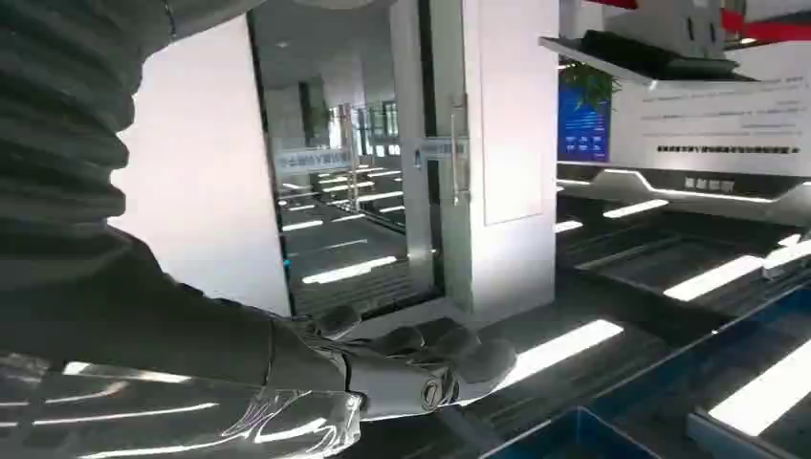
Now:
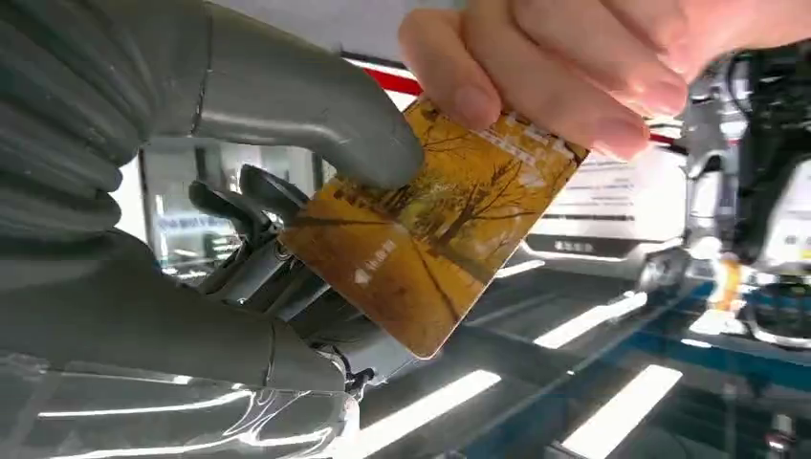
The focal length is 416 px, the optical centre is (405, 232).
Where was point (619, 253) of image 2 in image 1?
[770, 193]
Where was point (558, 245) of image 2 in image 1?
[688, 182]
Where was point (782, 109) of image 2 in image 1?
out of view
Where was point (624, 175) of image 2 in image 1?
[791, 96]
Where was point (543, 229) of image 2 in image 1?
[669, 163]
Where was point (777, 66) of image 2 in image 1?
out of view
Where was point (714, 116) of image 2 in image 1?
out of view
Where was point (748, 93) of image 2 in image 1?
out of view
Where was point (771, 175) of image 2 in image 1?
out of view
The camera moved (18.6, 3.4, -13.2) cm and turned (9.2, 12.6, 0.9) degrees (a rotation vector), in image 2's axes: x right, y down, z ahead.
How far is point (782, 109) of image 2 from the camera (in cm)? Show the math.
Same point in image 1: out of view, so can't triangulate
Depth by eye ≈ 136.6 cm
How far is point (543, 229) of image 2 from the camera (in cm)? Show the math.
Same point in image 1: (669, 163)
Lens distortion: small
Without the rotation = (669, 163) rotated by (-9.2, -12.6, -0.9) degrees = (552, 231)
Shift in x = 552 - 543 = 9 px, too small to triangulate
Depth by eye ≈ 811.7 cm
